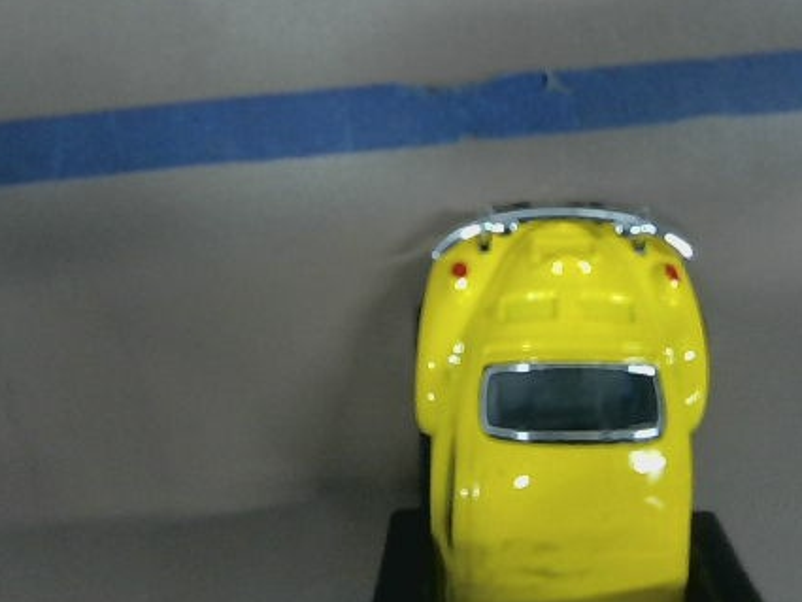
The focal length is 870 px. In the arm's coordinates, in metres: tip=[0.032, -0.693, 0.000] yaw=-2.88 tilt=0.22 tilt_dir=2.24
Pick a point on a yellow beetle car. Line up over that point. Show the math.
Yellow beetle car: pixel (563, 365)
Going straight down, the gripper lands at: (550, 563)
Gap right in the image ≈ -0.001 m
Gap up in the image ≈ 0.046 m
Image right, in the arm's axes = (cos(yaw), sin(yaw)) = (cos(-2.88), sin(-2.88)) = (-0.966, -0.259)
Image up, in the arm's axes = (-sin(yaw), cos(yaw)) = (0.259, -0.966)
Move = gap right · image right + gap up · image up = -0.001 · (-0.966, -0.259) + 0.046 · (0.259, -0.966) = (0.013, -0.044) m
Target = tip + move = (0.032, -0.693) + (0.013, -0.044) = (0.045, -0.737) m
Length of the move = √(0.013² + (-0.044)²) = 0.046 m
Lined up to begin with (within 0.02 m)? 0.046 ≥ 0.02, so no
